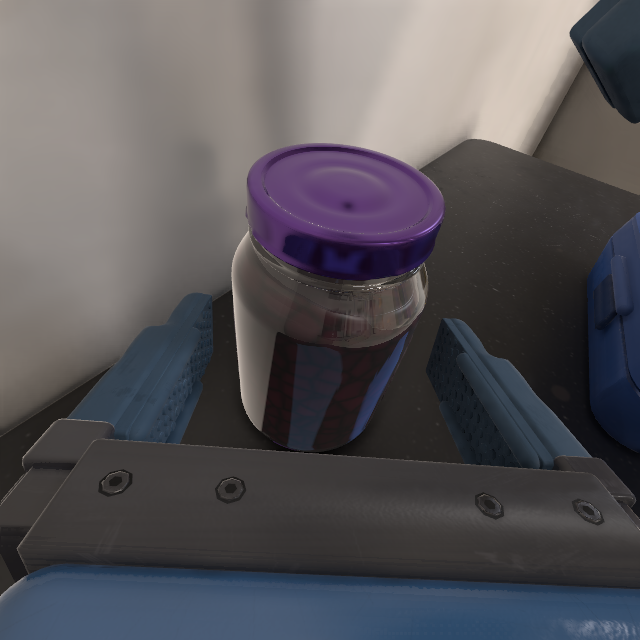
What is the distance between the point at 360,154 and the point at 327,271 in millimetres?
65

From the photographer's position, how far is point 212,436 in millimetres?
197

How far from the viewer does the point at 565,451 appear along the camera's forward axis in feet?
0.286

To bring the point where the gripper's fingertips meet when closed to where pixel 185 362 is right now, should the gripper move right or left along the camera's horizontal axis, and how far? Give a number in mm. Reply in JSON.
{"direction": "left", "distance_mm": 42}

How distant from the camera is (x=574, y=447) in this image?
0.089 m

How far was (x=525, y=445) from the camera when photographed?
89 mm

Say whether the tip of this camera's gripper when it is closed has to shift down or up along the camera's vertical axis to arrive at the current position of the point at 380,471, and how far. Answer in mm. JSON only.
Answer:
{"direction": "down", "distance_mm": 21}

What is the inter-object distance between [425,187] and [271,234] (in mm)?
61

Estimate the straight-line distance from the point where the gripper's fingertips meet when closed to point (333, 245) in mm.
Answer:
58

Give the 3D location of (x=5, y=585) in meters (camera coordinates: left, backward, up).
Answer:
(0.128, -0.145, -0.108)

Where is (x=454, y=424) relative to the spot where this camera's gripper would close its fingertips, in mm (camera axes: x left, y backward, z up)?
(-45, 27, -31)

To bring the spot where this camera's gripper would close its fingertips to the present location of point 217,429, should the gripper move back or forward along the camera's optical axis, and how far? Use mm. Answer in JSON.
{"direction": "forward", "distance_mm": 46}

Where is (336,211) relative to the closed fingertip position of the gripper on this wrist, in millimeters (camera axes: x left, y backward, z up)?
(-3, 40, 41)

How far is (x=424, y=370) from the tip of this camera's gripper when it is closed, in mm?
119

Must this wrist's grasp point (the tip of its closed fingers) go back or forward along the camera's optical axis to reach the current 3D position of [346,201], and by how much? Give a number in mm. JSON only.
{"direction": "back", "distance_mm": 36}

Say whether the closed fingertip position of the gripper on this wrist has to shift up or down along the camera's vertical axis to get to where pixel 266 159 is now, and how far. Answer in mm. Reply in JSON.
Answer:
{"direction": "up", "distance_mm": 64}

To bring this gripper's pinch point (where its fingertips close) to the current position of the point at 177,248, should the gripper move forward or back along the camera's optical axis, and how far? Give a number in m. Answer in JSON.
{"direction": "forward", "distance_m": 0.063}

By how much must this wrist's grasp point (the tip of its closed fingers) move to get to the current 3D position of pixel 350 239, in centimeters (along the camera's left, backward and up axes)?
(-0.6, 5.2, 2.9)

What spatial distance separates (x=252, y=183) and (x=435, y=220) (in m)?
0.060

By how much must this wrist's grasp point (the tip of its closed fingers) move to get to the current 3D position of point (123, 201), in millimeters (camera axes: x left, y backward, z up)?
(98, -20, 64)
